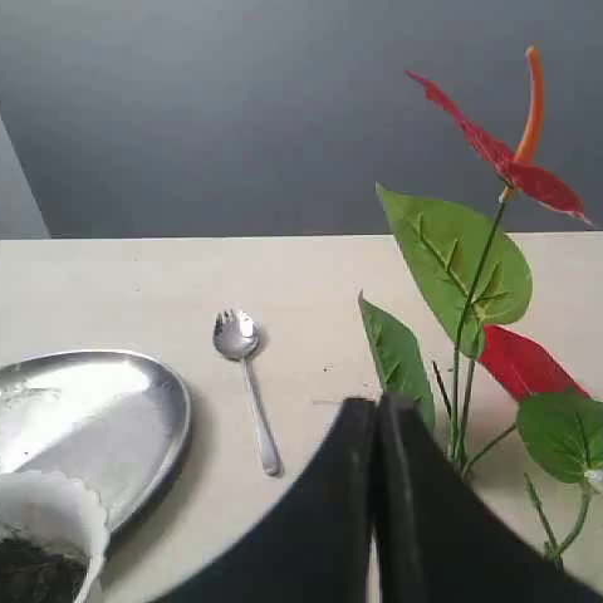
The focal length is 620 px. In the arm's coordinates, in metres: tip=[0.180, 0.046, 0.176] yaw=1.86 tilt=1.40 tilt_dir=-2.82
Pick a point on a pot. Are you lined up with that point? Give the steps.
Pot: at (38, 515)
Where the gripper would land if it went straight down: below the image
Error right in the image ≈ -0.175 m
Error up in the image ≈ 0.105 m
Image right, in the arm's axes = (cos(yaw), sin(yaw)) = (cos(1.86), sin(1.86)) = (-0.285, 0.958)
Image up, in the arm's axes = (-sin(yaw), cos(yaw)) = (-0.958, -0.285)
Move = error right × image right + error up × image up = -0.175 × (-0.285, 0.958) + 0.105 × (-0.958, -0.285) = (-0.051, -0.198) m
Goal = tip + move = (0.180, 0.046) + (-0.051, -0.198) = (0.129, -0.152) m
Distance to move = √((-0.051)² + (-0.198)²) = 0.204 m
Lined up (within 0.02 m)? 0.204 ≥ 0.02, so no
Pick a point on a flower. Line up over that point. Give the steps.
Flower: at (484, 290)
Where the gripper would land if it went straight down: below the image
Error right in the image ≈ 0.043 m
Error up in the image ≈ 0.192 m
Image right, in the arm's axes = (cos(yaw), sin(yaw)) = (cos(1.86), sin(1.86)) = (-0.285, 0.958)
Image up, in the arm's axes = (-sin(yaw), cos(yaw)) = (-0.958, -0.285)
Move = error right × image right + error up × image up = 0.043 × (-0.285, 0.958) + 0.192 × (-0.958, -0.285) = (-0.196, -0.014) m
Goal = tip + move = (0.180, 0.046) + (-0.196, -0.014) = (-0.016, 0.032) m
Distance to move = √((-0.196)² + (-0.014)²) = 0.196 m
Lined up before the move (within 0.02 m)? 0.196 ≥ 0.02, so no
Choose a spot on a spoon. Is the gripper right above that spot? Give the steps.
Spoon: at (248, 385)
Where the gripper would land if it went straight down: below the image
Error right in the image ≈ -0.131 m
Error up in the image ≈ 0.284 m
Image right, in the arm's axes = (cos(yaw), sin(yaw)) = (cos(1.86), sin(1.86)) = (-0.285, 0.958)
Image up, in the arm's axes = (-sin(yaw), cos(yaw)) = (-0.958, -0.285)
Move = error right × image right + error up × image up = -0.131 × (-0.285, 0.958) + 0.284 × (-0.958, -0.285) = (-0.235, -0.206) m
Goal = tip + move = (0.180, 0.046) + (-0.235, -0.206) = (-0.055, -0.160) m
Distance to move = √((-0.235)² + (-0.206)²) = 0.313 m
Lined up (within 0.02 m)? 0.313 ≥ 0.02, so no
